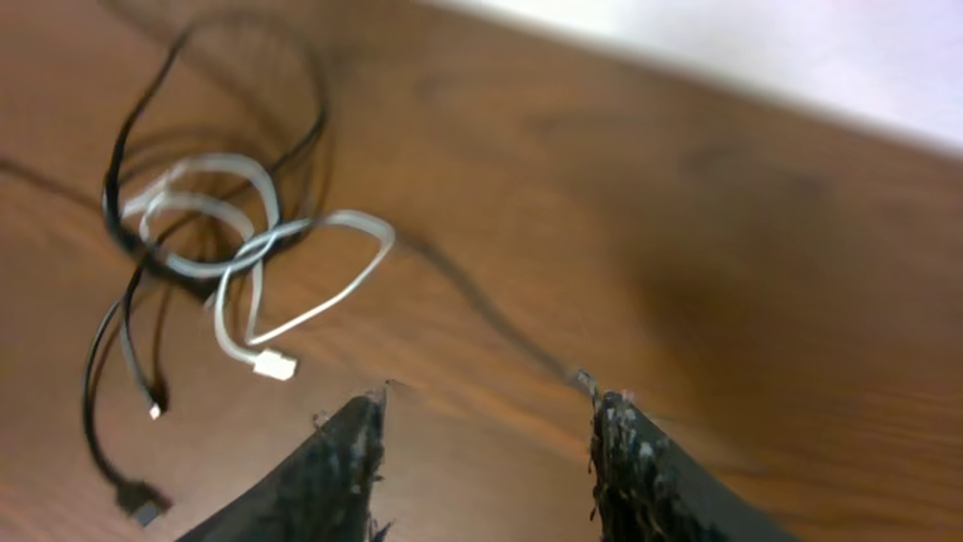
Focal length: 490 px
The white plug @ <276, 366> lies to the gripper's left.
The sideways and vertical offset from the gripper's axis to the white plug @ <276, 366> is 14 centimeters left and 14 centimeters down.
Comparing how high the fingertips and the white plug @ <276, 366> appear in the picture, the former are lower.
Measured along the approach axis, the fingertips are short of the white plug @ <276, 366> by 21 centimeters.
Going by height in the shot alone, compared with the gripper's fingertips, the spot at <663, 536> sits lower.
